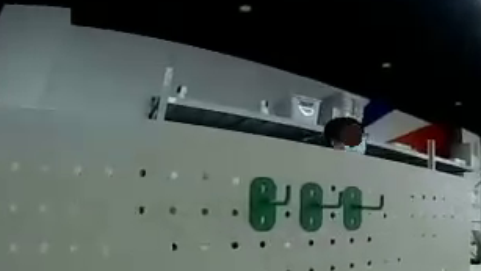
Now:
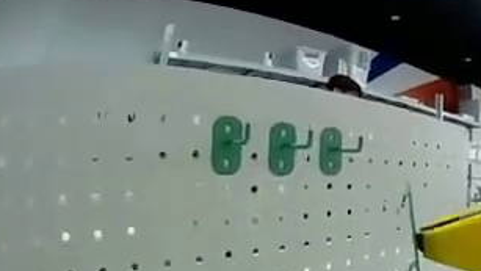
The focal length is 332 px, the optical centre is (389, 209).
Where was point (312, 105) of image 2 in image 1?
[336, 166]
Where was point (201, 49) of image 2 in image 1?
[198, 94]
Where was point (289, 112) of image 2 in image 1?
[316, 172]
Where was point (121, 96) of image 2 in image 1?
[164, 155]
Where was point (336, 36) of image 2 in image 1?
[327, 83]
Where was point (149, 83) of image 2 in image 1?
[191, 145]
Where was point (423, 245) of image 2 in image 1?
moved
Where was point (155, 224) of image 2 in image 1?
out of view
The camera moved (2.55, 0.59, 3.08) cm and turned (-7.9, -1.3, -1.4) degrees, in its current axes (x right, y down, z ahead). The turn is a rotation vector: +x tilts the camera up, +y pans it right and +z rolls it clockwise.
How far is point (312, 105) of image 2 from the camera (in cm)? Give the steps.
Match in image 1: (336, 166)
Lens distortion: too large to triangulate
Depth by eye ≈ 28.2 cm
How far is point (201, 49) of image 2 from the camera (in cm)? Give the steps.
Match in image 1: (198, 94)
Lens distortion: too large to triangulate
Depth by eye ≈ 220.2 cm
